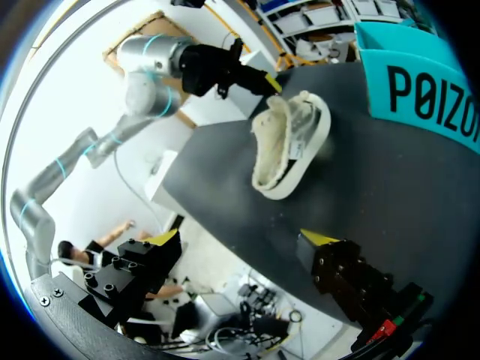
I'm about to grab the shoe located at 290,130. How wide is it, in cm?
Somewhere near 13.7 centimeters.
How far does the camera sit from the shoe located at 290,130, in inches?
Depth: 9.2 inches.
